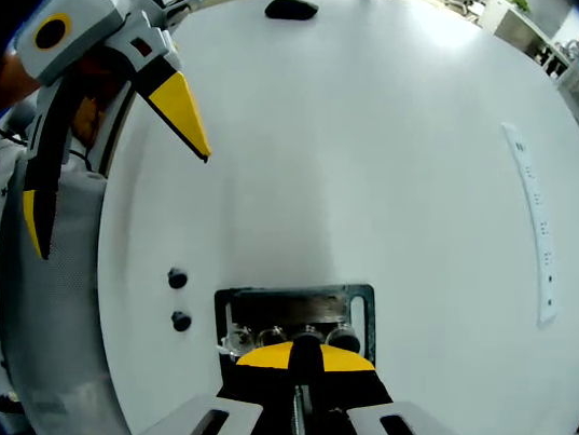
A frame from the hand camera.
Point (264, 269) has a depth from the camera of 19.2 cm.
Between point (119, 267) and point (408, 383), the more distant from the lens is point (119, 267).
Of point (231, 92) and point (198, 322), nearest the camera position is point (198, 322).
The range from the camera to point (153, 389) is 16.8 cm.
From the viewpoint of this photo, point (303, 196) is 20.5 cm away.
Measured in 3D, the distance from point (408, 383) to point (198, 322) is 20.7 cm.
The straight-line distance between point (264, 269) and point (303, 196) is 7.2 cm.
